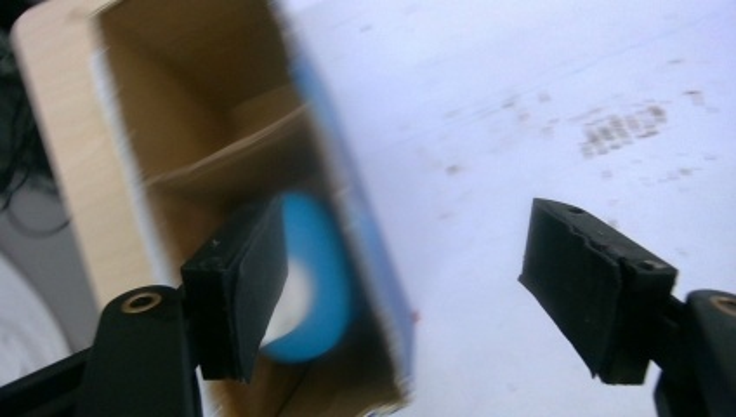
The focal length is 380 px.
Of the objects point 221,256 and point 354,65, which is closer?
point 221,256

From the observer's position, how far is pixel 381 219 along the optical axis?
1.105ft

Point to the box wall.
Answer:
(368, 261)

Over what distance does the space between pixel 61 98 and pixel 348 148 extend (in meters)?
0.32

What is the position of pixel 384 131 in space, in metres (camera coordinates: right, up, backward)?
(0.016, 0.069, -0.340)

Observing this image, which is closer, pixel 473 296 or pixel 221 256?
pixel 221 256

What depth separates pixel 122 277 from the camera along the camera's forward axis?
384 mm

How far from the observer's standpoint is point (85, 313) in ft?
3.55

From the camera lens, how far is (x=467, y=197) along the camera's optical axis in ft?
1.08

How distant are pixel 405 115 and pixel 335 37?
0.10 metres

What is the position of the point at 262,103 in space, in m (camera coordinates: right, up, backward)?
(-0.095, 0.096, -0.345)

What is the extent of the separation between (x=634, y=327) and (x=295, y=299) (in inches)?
5.61

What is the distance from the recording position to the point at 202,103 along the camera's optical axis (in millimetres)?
298

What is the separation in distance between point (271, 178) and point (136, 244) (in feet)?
0.71

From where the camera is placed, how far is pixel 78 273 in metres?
1.09

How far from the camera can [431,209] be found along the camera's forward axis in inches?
13.10

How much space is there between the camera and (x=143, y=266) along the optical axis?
380 millimetres

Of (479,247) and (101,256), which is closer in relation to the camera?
(479,247)
